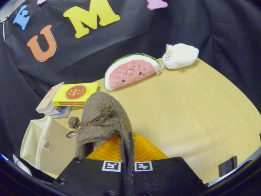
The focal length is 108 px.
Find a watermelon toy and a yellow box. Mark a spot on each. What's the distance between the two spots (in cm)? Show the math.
Watermelon toy: pixel (132, 71), depth ≈ 52.2 cm
Yellow box: pixel (75, 93), depth ≈ 54.3 cm
Gap in the image plane ≈ 34.3 cm
Depth gap = 54.3 - 52.2 = 2.1 cm
Total distance = √(gap in the image plane² + depth gap²) = √(34.3² + 2.1²) = 34.4 cm
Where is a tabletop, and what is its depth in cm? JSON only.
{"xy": [202, 117], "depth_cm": 28.2}
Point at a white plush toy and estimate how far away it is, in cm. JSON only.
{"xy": [180, 56], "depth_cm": 47.4}
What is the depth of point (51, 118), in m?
0.293
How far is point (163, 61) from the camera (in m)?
0.557
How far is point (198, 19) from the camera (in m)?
0.600
